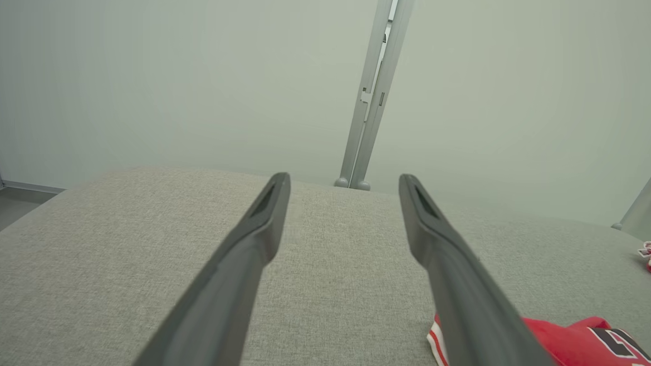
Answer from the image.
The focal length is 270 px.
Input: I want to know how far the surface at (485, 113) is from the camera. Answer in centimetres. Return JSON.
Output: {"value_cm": 70.4}
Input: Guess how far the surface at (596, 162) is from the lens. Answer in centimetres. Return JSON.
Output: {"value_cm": 77.6}
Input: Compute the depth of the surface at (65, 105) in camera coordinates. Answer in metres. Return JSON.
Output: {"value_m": 0.690}
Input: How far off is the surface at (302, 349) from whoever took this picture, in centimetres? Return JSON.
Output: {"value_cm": 22.1}
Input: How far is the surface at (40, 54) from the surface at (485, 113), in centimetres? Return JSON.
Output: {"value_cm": 114.2}
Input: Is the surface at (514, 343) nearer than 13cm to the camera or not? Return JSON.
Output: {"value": true}
